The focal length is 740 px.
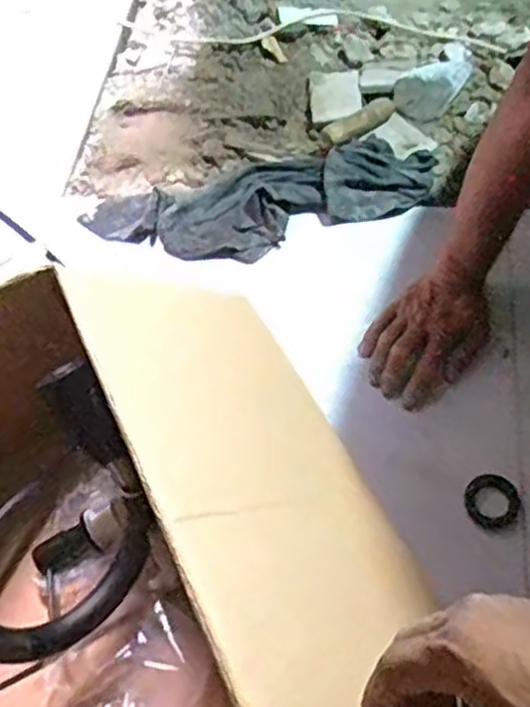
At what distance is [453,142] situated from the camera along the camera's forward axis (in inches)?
39.80

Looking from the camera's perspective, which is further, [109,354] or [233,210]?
[233,210]

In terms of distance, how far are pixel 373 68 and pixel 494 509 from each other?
0.684 m

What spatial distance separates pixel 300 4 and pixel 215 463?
0.913 meters

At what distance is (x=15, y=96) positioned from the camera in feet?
3.715

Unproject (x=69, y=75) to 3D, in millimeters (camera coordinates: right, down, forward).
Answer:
(-305, -434, 1148)

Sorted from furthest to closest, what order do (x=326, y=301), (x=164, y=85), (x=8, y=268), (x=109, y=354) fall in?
(x=164, y=85) → (x=326, y=301) → (x=8, y=268) → (x=109, y=354)

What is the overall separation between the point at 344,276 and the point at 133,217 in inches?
11.08

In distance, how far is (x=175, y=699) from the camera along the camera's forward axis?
2.231 ft

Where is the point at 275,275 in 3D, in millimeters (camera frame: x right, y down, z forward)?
(14, -97, 924)

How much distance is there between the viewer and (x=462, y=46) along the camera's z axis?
43.16 inches

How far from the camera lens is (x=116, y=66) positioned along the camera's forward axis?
1.145 m

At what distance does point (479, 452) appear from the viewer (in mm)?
768

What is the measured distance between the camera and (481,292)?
815 millimetres

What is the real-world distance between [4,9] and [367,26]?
2.058ft

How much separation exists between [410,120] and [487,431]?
1.575 feet

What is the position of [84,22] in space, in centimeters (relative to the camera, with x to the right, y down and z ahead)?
(-29.9, -54.7, 121.0)

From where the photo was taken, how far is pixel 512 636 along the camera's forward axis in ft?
1.152

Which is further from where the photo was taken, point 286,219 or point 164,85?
point 164,85

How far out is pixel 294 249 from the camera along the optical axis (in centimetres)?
92.8

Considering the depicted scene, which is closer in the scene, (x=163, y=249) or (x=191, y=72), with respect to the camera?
(x=163, y=249)

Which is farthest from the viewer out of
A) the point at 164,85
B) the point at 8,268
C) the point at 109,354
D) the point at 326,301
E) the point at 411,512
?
the point at 164,85

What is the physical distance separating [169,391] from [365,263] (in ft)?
1.271
